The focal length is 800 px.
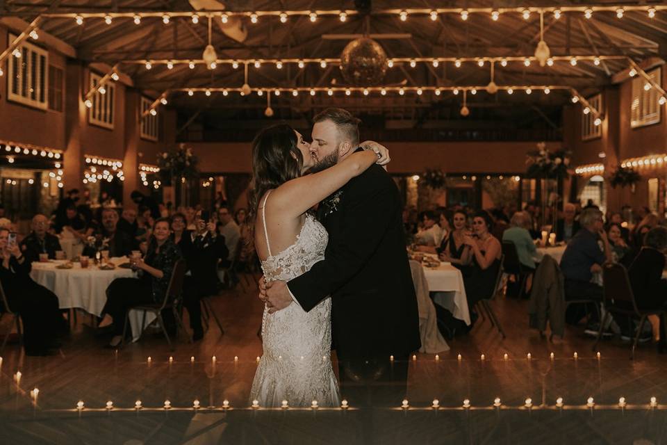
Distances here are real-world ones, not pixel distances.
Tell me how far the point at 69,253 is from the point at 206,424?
32.9ft

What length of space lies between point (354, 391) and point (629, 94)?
19.9 m

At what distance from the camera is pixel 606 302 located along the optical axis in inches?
289

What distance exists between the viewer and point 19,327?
7398 millimetres

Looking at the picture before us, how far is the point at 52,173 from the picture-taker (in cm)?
1652

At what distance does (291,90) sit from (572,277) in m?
12.2

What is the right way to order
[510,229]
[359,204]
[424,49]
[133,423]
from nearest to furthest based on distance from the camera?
[133,423], [359,204], [510,229], [424,49]

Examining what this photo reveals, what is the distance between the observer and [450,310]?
784 centimetres

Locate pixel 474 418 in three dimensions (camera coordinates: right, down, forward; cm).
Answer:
(32, 45, 185)

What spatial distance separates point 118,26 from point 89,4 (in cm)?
316

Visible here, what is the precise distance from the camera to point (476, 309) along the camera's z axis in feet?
33.8

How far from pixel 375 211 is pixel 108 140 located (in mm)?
18399

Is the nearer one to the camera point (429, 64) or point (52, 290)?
point (52, 290)

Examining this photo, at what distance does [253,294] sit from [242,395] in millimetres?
9648

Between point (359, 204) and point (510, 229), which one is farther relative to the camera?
point (510, 229)

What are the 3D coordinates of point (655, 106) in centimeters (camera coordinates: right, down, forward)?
(726, -261, 1809)

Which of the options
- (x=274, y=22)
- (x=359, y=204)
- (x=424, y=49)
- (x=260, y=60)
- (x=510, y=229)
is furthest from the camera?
(x=424, y=49)

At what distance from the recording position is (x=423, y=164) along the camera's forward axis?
2708cm

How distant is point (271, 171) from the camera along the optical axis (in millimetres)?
2629

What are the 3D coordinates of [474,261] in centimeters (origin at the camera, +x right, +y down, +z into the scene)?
(144, 40, 822)

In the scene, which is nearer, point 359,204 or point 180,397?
point 180,397

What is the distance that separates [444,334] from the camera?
801 cm

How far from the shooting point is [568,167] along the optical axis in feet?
47.2
